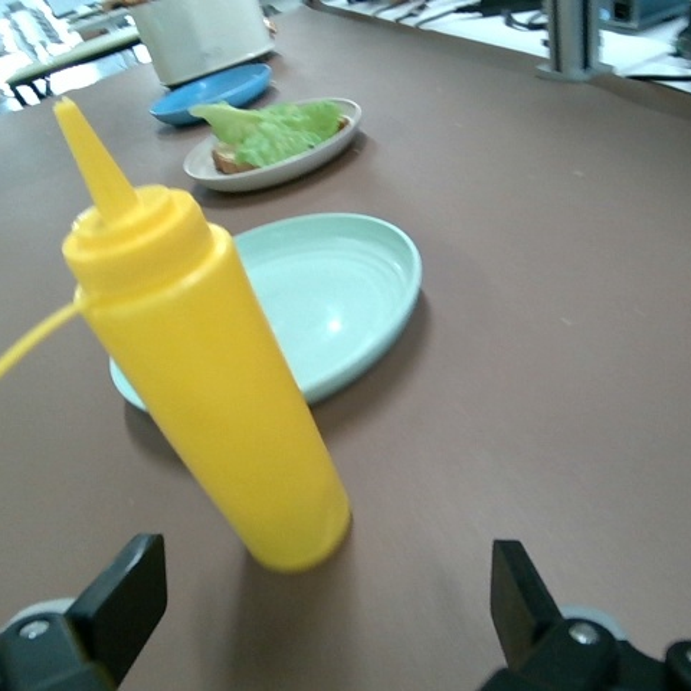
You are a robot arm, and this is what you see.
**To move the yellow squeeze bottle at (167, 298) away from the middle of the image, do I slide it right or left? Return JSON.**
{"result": "left"}

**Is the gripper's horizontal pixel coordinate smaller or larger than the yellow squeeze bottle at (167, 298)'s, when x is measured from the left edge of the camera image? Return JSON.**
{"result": "larger"}

